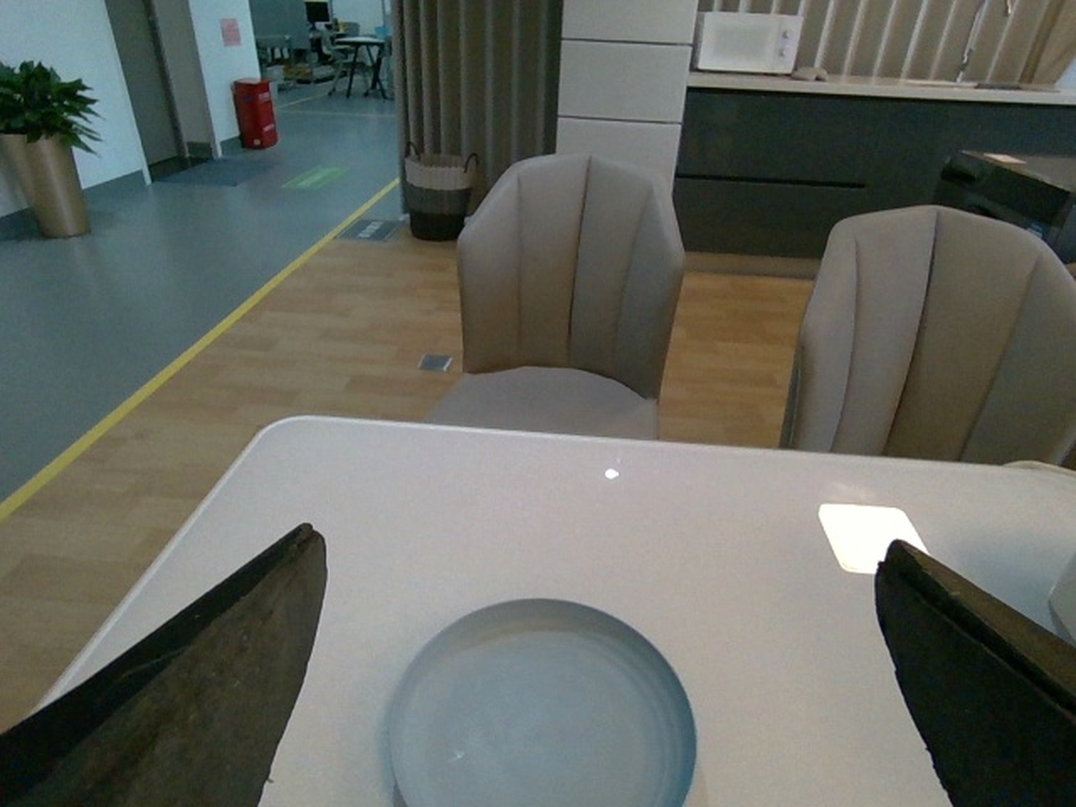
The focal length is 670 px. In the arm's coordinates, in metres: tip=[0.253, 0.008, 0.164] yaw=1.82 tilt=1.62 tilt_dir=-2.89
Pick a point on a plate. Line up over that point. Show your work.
Plate: at (540, 701)
Going straight down, the gripper lands: below the image
Offset right in the image ≈ 0.005 m
Offset up in the image ≈ 0.252 m
Image right, in the arm's axes = (cos(yaw), sin(yaw)) = (cos(1.82), sin(1.82)) = (-0.247, 0.969)
Image up, in the arm's axes = (-sin(yaw), cos(yaw)) = (-0.969, -0.247)
Move = offset right * image right + offset up * image up = 0.005 * (-0.247, 0.969) + 0.252 * (-0.969, -0.247) = (-0.245, -0.057) m
New position = tip + move = (0.253, 0.008) + (-0.245, -0.057) = (0.008, -0.049) m
Length of the move = sqrt((-0.245)^2 + (-0.057)^2) = 0.252 m
Lined up already (within 0.02 m)? 0.252 >= 0.02, so no
